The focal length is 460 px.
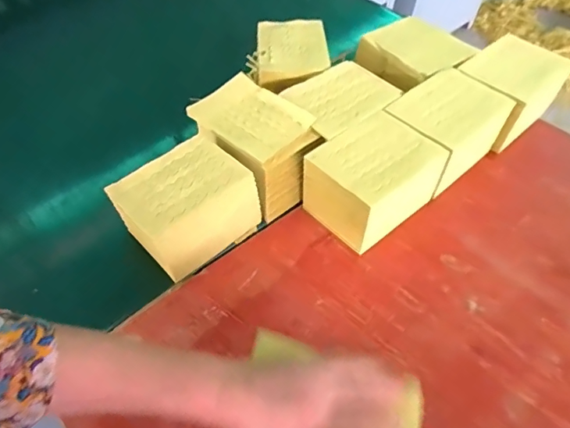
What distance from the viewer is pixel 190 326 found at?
22.75 inches

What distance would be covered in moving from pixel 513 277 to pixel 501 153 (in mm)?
255

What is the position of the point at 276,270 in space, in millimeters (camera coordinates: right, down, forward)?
(-15, 79, 635)

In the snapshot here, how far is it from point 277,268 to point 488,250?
0.29 metres

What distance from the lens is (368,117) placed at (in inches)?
27.18

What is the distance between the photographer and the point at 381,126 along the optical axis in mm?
680

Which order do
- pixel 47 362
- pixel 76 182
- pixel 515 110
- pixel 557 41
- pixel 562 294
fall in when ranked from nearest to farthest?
1. pixel 47 362
2. pixel 562 294
3. pixel 515 110
4. pixel 76 182
5. pixel 557 41

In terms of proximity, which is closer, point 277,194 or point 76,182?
point 277,194

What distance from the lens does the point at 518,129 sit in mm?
841

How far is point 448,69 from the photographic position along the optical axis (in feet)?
2.50

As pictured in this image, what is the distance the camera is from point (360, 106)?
2.316 feet

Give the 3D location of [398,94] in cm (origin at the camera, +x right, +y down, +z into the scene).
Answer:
(16.8, -18.1, 72.6)

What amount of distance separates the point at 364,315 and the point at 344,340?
46 millimetres

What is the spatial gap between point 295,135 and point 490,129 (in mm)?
300

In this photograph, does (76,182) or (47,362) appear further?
(76,182)

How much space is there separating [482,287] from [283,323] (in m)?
0.27

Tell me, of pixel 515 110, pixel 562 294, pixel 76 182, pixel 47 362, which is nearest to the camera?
pixel 47 362

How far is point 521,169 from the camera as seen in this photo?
0.79 m

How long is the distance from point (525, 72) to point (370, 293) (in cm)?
44.0

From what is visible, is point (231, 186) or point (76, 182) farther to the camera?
point (76, 182)

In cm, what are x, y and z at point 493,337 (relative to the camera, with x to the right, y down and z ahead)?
(25.2, 15.3, 59.7)

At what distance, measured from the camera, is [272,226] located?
0.69 m

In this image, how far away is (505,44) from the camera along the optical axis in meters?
0.81
